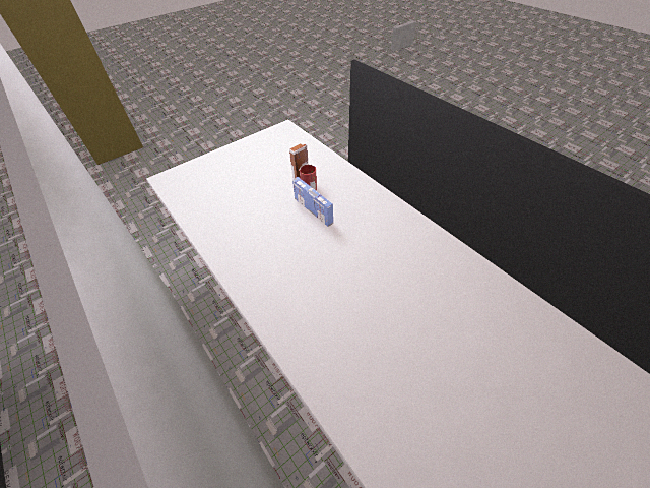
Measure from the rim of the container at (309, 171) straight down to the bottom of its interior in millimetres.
71

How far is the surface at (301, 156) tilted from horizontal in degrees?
89

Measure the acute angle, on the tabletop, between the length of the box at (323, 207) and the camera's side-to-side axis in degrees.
50

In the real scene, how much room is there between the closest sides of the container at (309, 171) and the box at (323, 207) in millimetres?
17

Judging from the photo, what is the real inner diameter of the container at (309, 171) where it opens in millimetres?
46

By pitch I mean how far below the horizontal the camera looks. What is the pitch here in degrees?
49

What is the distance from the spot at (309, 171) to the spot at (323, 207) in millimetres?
178

